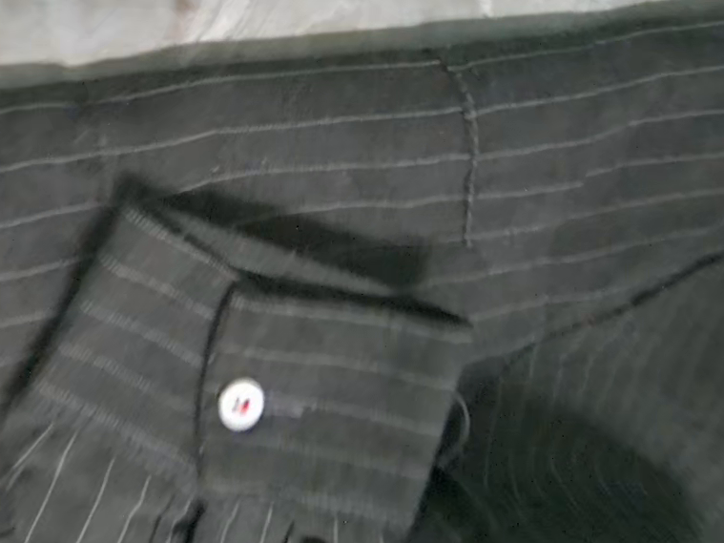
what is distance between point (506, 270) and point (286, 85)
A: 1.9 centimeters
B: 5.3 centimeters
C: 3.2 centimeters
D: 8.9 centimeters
D

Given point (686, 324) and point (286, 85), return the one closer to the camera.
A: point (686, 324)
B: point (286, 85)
B

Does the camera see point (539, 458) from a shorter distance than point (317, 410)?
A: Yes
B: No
B

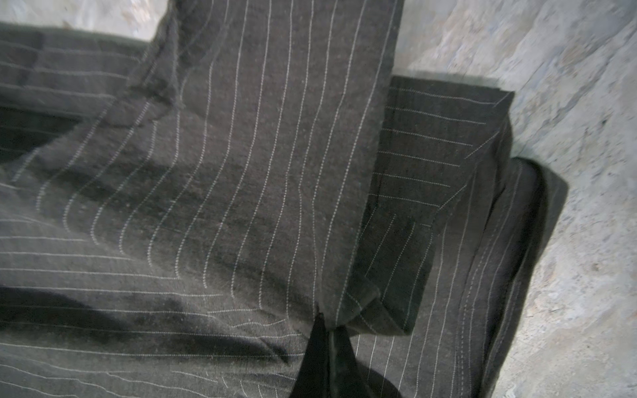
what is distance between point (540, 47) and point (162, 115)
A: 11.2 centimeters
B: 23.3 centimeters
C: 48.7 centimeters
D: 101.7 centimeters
B

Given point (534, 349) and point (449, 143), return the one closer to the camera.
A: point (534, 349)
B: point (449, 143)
B

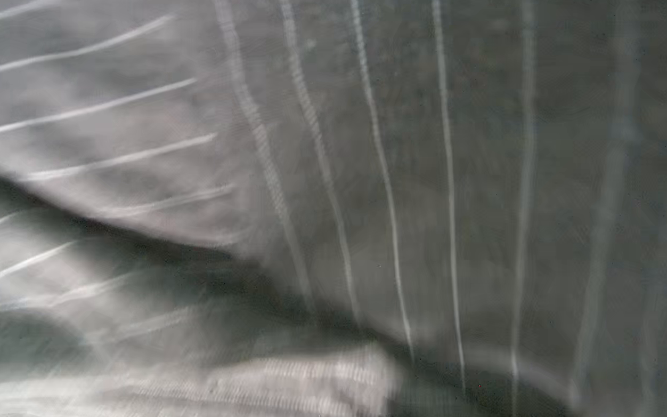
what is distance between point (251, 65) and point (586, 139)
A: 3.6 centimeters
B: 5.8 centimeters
B

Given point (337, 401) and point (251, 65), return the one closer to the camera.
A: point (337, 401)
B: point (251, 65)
B

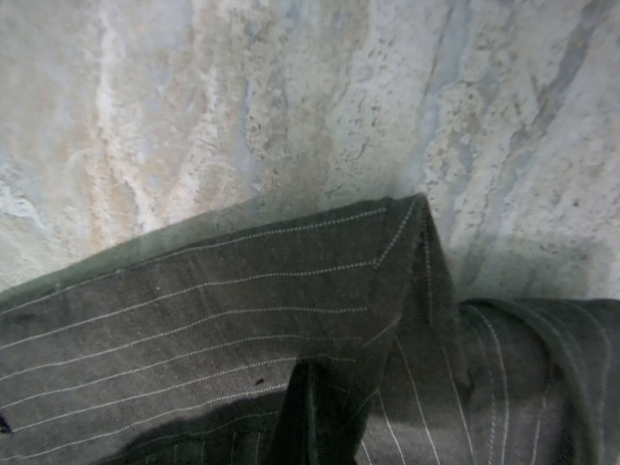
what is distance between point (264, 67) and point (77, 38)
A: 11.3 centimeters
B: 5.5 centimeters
B

